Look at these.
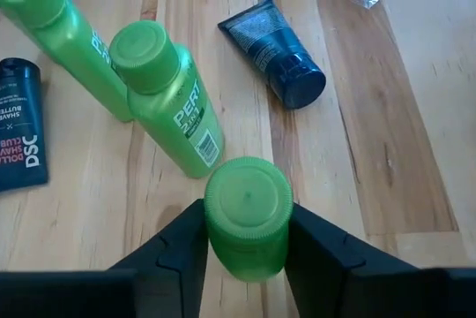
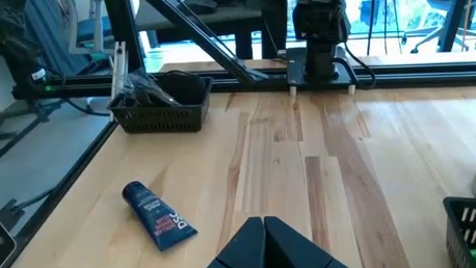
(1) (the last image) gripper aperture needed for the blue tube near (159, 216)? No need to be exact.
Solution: The blue tube near (159, 216) is approximately 4 cm in width.
